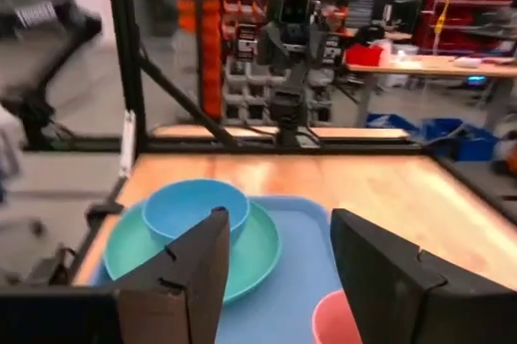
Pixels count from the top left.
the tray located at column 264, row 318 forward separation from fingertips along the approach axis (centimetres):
20.7
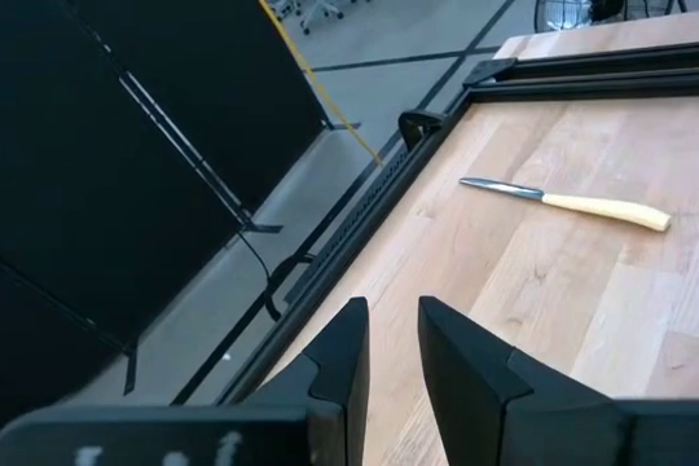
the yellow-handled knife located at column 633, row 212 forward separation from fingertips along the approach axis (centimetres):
25.0
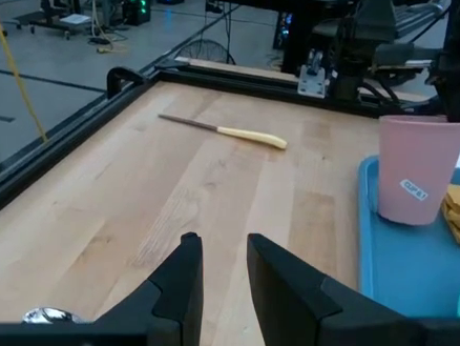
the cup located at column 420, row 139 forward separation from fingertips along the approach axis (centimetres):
23.0
